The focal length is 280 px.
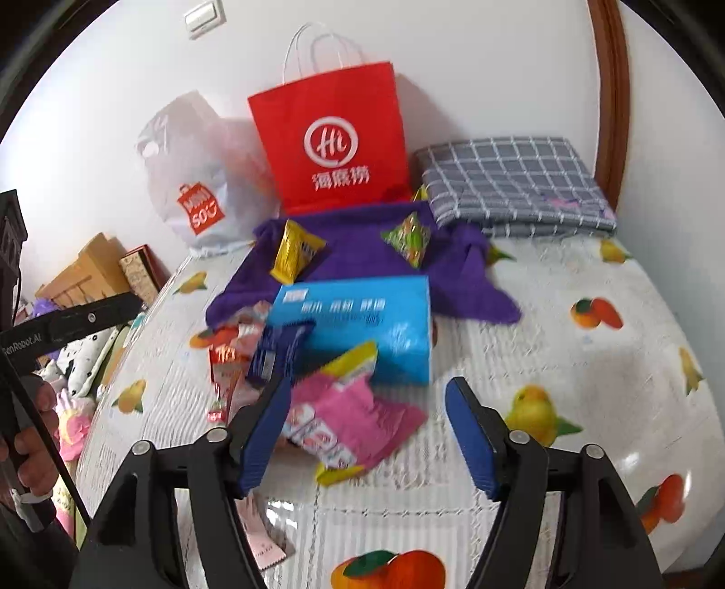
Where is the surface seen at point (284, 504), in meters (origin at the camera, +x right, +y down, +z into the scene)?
(-0.070, 0.163, 0.183)

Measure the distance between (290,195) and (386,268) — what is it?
236 millimetres

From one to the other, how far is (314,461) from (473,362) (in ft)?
0.568

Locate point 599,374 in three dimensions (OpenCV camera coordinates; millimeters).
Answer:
(235, 67, 204)

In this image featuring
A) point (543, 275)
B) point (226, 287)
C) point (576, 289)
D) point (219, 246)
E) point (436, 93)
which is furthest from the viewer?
point (219, 246)

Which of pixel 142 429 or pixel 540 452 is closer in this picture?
pixel 540 452

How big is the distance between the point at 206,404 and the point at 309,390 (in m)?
0.170

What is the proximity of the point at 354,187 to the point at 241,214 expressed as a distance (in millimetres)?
212

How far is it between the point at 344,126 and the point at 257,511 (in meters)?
0.486

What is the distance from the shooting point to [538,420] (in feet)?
0.641

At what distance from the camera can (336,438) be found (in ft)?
0.552

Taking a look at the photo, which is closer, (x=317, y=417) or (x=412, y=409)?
(x=317, y=417)

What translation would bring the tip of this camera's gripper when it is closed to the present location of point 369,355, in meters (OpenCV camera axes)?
(0.000, 0.000, 0.082)

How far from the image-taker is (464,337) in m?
0.277

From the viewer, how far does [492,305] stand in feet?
0.908

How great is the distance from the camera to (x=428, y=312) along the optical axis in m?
0.234

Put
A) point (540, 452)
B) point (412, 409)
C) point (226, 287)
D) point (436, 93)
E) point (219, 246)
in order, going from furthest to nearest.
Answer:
point (219, 246) → point (436, 93) → point (226, 287) → point (412, 409) → point (540, 452)

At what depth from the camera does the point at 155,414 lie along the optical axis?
0.260 metres

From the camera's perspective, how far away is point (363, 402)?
0.587ft

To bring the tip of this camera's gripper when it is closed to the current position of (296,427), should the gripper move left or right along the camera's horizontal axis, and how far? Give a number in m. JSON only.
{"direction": "left", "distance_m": 0.048}

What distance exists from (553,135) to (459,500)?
2.128 ft

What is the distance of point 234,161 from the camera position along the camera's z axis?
400 mm

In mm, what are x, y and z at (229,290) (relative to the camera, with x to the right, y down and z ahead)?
(-188, -25, 348)

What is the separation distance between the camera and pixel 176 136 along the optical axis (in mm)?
309

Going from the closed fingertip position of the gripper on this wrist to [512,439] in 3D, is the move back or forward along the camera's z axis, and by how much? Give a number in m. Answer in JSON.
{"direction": "back", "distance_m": 0.061}

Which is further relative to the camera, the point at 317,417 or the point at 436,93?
the point at 436,93

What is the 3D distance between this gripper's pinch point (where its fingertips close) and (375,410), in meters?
0.061
